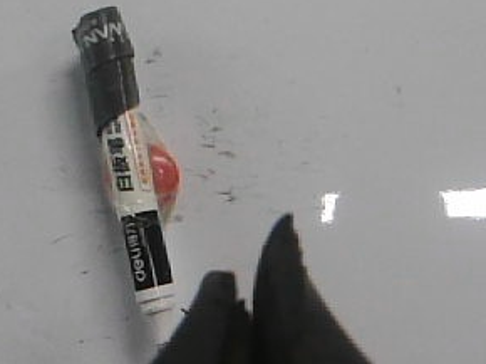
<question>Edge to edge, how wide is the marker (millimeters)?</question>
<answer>18</answer>
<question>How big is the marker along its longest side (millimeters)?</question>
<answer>117</answer>
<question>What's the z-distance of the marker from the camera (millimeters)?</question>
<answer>314</answer>
